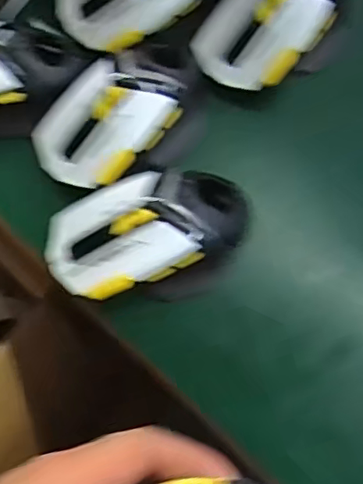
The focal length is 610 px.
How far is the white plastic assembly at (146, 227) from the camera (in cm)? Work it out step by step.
Edge pixels: (46, 238), (248, 231)
Actual size: about 11.6 cm
Size in pixels = sqrt((248 - 46)^2 + (238 - 231)^2) = 202 px
Distance from the camera = focal length * actual size / size in pixels = 610 * 11.6 / 202 = 35.0 cm
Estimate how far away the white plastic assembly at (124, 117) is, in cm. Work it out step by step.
Edge pixels: (183, 50), (53, 180)
Actual size: about 11.2 cm
Size in pixels = sqrt((183 - 53)^2 + (180 - 50)^2) = 184 px
Distance from the camera = focal length * actual size / size in pixels = 610 * 11.2 / 184 = 37.1 cm
